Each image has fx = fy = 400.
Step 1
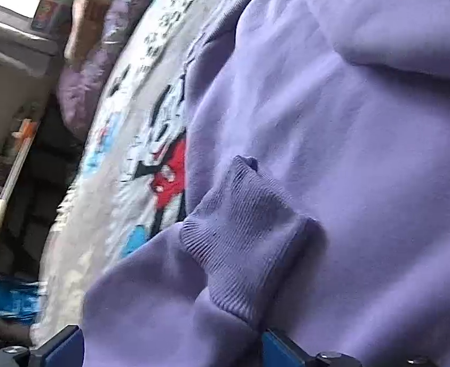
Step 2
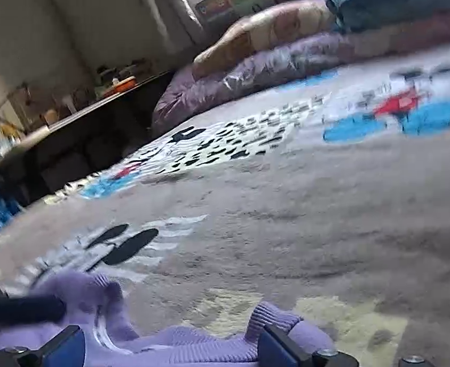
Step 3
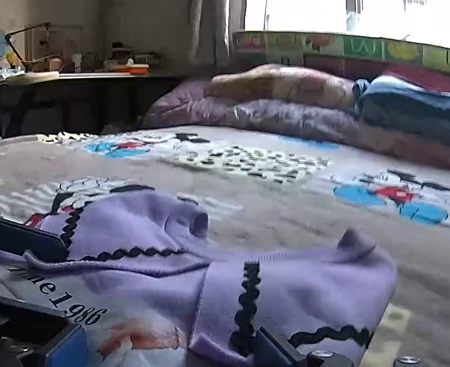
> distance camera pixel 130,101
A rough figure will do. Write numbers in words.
two hundred eleven centimetres
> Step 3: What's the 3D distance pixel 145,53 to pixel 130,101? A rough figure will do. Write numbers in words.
twenty-eight centimetres
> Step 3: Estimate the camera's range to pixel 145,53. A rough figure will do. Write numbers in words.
two hundred five centimetres
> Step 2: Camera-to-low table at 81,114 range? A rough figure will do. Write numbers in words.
one hundred fifty centimetres
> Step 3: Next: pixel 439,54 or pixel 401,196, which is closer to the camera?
pixel 401,196
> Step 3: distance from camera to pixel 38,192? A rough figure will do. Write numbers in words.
fifty-one centimetres
